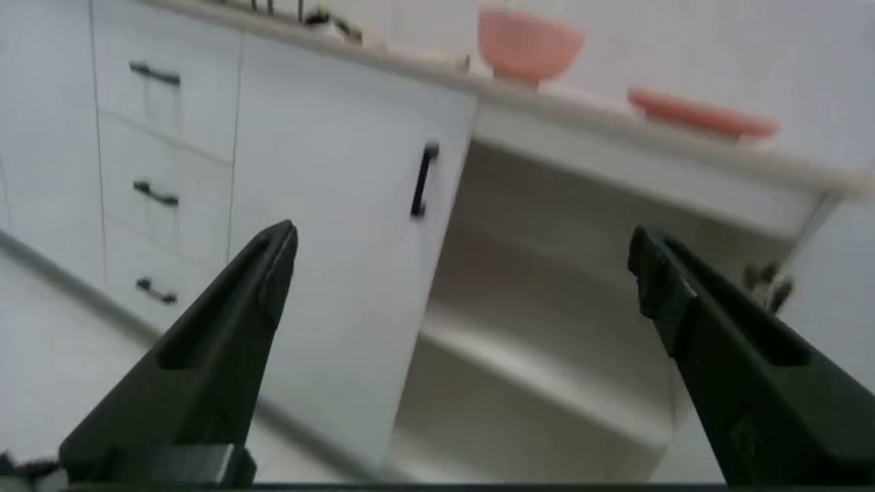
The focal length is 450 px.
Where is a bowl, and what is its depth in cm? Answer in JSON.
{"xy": [529, 45], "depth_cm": 54.3}
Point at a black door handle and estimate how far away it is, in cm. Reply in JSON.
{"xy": [429, 155], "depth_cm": 56.7}
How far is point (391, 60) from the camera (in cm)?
55.5
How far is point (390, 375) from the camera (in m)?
0.71
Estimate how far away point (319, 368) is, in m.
0.78
